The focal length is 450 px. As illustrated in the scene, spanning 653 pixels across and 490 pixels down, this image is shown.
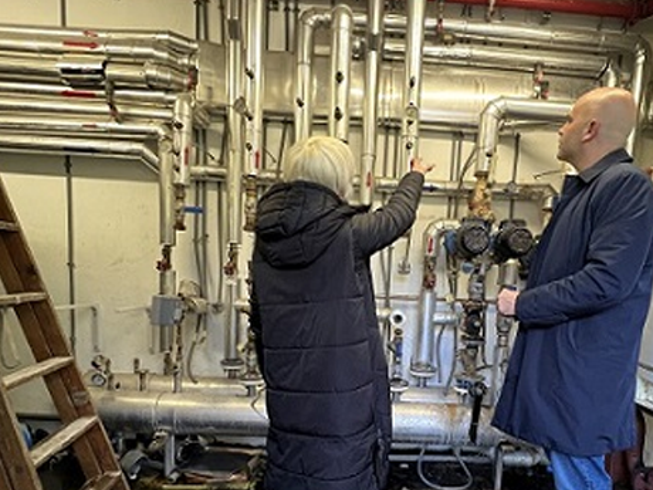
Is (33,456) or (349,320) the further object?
(33,456)

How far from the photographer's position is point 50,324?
189cm

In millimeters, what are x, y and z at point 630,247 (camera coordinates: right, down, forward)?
(815, 8, 1091)

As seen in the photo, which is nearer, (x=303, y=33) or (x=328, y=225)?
(x=328, y=225)

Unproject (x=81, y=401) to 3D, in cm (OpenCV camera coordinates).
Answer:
(-94, 62, 191)

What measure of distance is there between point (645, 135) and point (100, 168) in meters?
3.11

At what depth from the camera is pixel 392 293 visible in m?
2.58

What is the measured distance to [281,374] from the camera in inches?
50.4

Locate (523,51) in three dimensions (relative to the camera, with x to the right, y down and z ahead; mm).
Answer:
(1063, -1037, 2266)

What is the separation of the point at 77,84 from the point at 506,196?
7.48 feet

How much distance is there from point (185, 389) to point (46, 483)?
771 millimetres

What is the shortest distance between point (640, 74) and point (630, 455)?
1.88m

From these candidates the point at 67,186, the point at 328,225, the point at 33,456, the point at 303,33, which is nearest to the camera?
the point at 328,225

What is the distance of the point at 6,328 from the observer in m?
2.77

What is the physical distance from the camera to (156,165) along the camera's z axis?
2.41 m

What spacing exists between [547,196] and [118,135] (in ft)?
7.40

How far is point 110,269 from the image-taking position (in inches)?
107

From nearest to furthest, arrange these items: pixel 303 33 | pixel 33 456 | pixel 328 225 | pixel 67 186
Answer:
1. pixel 328 225
2. pixel 33 456
3. pixel 303 33
4. pixel 67 186

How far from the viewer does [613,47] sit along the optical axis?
217 centimetres

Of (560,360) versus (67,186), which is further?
(67,186)

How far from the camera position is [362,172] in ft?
7.36

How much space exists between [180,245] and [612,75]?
2.55m

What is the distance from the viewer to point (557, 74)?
2.31 metres
